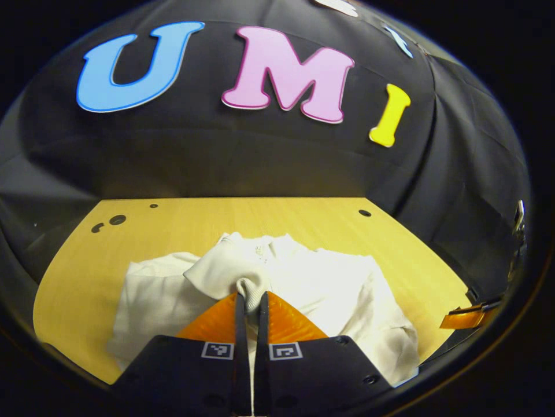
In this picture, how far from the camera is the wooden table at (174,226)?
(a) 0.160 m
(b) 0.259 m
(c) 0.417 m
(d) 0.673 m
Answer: (c)
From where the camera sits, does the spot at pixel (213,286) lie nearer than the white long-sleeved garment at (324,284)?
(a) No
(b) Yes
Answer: (b)
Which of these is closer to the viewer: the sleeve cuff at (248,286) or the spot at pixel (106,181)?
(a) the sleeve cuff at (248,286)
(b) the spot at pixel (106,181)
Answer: (a)
